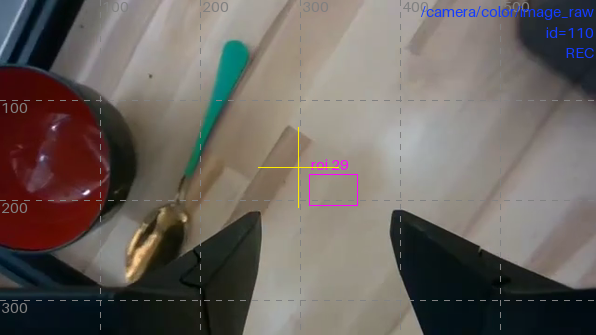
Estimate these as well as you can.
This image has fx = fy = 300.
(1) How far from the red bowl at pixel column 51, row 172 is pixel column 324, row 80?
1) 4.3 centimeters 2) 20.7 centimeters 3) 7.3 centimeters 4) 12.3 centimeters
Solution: 2
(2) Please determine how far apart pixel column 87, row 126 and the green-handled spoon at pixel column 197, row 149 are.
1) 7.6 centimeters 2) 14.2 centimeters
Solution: 1
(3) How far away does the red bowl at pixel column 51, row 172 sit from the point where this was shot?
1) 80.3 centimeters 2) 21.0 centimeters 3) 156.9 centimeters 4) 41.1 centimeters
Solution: 2
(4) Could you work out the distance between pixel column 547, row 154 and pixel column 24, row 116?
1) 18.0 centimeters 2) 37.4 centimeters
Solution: 2
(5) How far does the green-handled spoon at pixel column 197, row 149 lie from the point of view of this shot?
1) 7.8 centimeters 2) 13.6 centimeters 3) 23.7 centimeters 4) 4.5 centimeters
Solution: 3
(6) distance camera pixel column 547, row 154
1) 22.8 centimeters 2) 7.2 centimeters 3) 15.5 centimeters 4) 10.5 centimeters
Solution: 1
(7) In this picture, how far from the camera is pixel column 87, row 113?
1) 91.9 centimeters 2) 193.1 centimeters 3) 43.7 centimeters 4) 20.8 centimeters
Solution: 4
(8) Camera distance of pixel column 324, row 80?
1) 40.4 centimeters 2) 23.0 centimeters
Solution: 2
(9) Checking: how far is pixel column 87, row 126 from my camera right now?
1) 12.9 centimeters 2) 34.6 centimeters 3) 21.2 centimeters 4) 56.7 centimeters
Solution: 3
